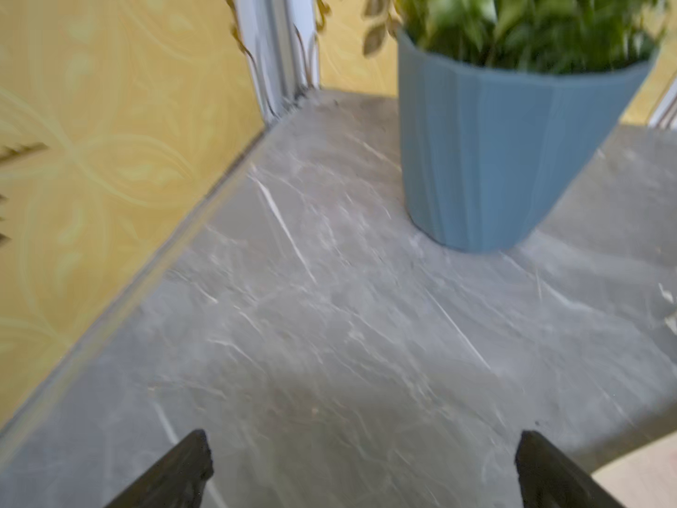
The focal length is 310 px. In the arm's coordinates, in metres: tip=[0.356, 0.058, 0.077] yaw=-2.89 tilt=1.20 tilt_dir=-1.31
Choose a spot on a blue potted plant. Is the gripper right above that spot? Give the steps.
Blue potted plant: at (485, 145)
Going straight down, the gripper lands at: (360, 490)
Error right in the image ≈ 0.064 m
Error up in the image ≈ 0.123 m
Image right, in the arm's axes = (cos(yaw), sin(yaw)) = (cos(-2.89), sin(-2.89)) = (-0.969, -0.249)
Image up, in the arm's axes = (-sin(yaw), cos(yaw)) = (0.249, -0.969)
Move = error right × image right + error up × image up = 0.064 × (-0.969, -0.249) + 0.123 × (0.249, -0.969) = (-0.031, -0.135) m
New position = tip + move = (0.356, 0.058) + (-0.031, -0.135) = (0.325, -0.077) m
Length of the move = √((-0.031)² + (-0.135)²) = 0.139 m
Lined up (within 0.02 m)? 0.139 ≥ 0.02, so no
